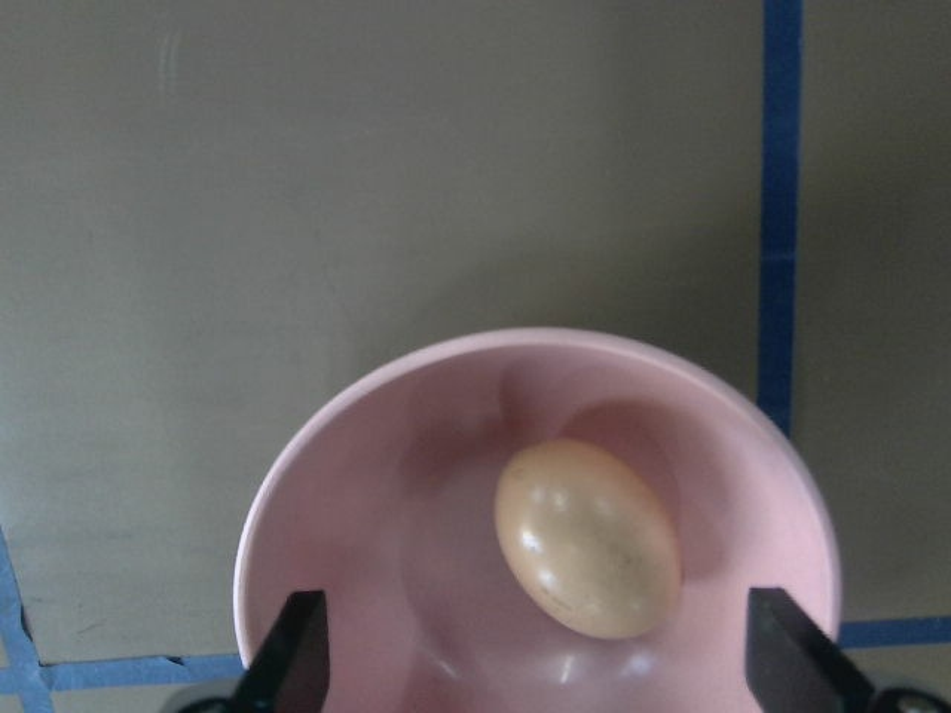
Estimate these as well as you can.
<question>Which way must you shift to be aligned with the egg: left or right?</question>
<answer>right</answer>
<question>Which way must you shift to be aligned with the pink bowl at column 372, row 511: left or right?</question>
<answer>left</answer>
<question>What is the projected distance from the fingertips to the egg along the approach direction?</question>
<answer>0.01 metres</answer>
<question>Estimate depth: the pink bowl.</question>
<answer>0.19 metres</answer>
